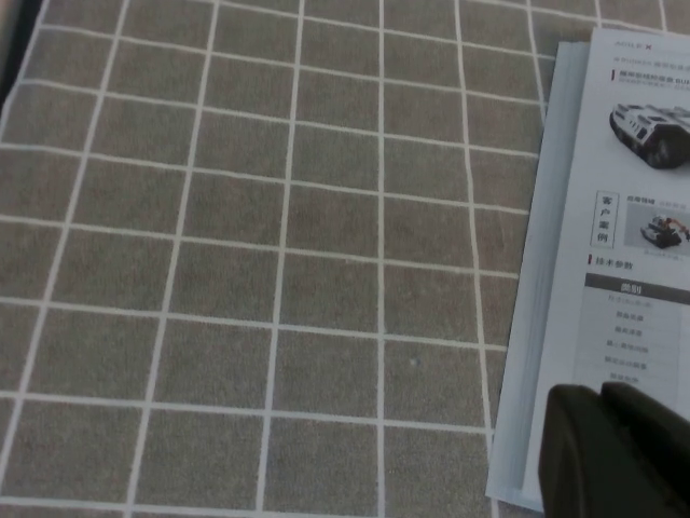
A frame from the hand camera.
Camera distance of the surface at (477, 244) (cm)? 33.8 cm
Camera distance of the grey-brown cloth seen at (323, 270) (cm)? 31.4 cm
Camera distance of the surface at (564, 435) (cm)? 10.1 cm
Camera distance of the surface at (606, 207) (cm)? 34.3 cm
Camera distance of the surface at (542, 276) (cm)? 33.2 cm
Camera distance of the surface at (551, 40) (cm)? 43.3 cm
